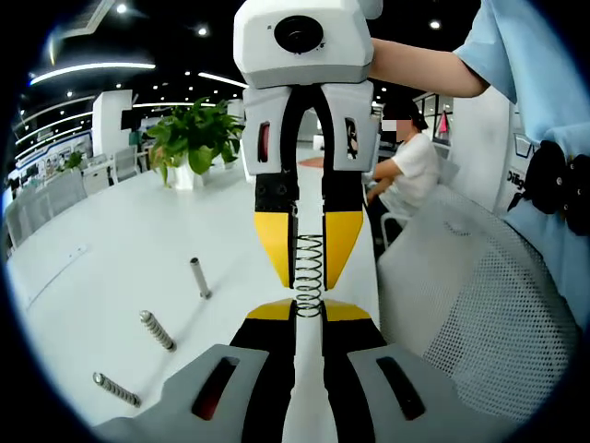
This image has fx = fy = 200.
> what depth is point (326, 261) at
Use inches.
4.1
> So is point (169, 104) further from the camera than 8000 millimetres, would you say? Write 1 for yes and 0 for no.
0
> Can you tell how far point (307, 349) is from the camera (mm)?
162
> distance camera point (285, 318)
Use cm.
8.4
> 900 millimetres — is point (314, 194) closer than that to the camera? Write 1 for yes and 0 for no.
1
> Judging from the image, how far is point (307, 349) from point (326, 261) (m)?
0.122
